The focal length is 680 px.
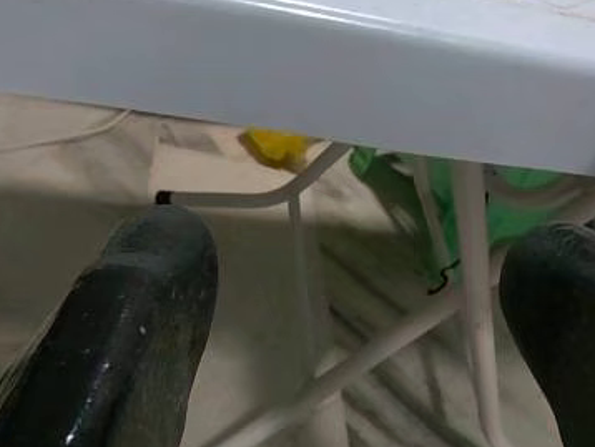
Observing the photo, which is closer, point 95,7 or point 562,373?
point 562,373

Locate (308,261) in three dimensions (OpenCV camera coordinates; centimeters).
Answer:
(1.8, 6.2, 110.9)

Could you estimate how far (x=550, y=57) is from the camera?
0.202 meters

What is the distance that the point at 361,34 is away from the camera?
19.0 centimetres

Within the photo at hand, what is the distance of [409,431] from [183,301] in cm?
91.9

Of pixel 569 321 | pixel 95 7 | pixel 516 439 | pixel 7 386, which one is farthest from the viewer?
pixel 516 439

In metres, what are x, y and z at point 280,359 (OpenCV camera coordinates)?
(-0.024, 0.190, 0.966)

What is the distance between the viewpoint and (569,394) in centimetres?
8.7

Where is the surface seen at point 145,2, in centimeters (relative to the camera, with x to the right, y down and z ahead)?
(-4.0, -5.8, 17.8)

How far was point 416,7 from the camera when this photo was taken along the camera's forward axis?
0.194 m

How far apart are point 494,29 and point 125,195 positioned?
38.75 inches

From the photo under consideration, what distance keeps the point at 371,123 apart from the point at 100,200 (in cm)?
95.4

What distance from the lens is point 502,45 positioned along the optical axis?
198 mm

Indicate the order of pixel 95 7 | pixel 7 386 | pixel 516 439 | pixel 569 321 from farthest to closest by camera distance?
1. pixel 516 439
2. pixel 95 7
3. pixel 569 321
4. pixel 7 386

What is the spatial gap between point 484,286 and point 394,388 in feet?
1.408

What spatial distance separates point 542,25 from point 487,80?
2.4cm

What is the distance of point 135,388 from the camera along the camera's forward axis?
65 millimetres

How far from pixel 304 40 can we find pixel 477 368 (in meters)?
0.581

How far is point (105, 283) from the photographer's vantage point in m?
0.073

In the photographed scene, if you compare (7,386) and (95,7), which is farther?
(95,7)

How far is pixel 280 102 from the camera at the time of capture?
203 millimetres

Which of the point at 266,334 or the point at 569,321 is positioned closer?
the point at 569,321

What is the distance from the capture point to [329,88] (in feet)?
0.659
